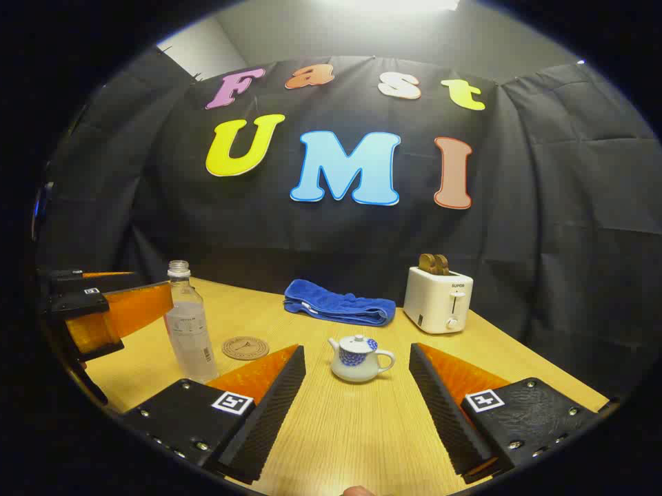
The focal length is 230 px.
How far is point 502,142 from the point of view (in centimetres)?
61.8

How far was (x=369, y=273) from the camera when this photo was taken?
0.711 meters

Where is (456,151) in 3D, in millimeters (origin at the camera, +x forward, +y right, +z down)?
(663, 470, -430)

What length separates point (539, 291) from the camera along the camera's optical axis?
452 mm

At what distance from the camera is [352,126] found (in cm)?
69.6

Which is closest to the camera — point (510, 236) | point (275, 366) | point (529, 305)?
point (275, 366)

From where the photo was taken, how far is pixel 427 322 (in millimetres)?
475

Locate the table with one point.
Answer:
[356, 441]

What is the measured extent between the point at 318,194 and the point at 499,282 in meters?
0.737

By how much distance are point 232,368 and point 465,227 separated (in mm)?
819

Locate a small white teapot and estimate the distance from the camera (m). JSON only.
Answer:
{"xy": [359, 359], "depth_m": 0.281}

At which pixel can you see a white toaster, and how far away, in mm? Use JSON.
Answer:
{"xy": [438, 298], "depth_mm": 460}

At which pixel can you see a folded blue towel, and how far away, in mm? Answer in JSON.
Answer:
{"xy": [337, 304], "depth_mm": 628}

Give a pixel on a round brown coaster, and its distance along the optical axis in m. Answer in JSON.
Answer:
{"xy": [246, 348], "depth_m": 0.356}

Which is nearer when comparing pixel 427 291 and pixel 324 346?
pixel 324 346

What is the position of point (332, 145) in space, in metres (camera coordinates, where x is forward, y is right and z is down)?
(0.698, -0.003, -0.415)

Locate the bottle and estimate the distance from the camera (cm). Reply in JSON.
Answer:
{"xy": [189, 330], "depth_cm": 20.6}

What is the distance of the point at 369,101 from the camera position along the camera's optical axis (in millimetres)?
691

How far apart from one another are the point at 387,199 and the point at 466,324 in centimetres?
51.6

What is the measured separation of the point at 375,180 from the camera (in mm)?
686

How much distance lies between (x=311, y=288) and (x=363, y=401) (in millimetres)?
499

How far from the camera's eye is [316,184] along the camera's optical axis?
0.704 meters

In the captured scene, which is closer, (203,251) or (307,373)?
(307,373)
